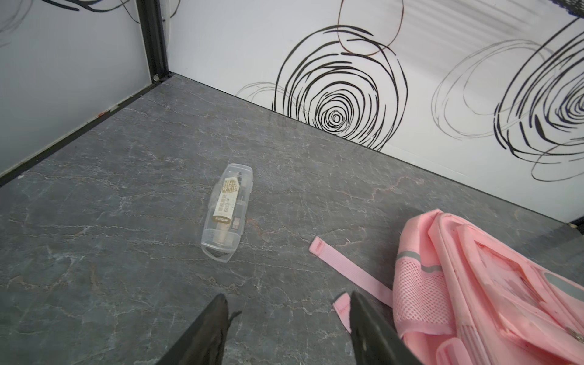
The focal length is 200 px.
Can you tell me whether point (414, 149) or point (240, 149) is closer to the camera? From the camera's viewpoint, the closer of point (414, 149) and point (240, 149) is point (240, 149).
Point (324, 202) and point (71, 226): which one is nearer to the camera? Of the two, point (324, 202) and point (71, 226), the one nearest the camera is point (71, 226).
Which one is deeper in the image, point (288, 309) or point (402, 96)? Seen from the camera, of point (402, 96) and point (288, 309) the further one is point (402, 96).
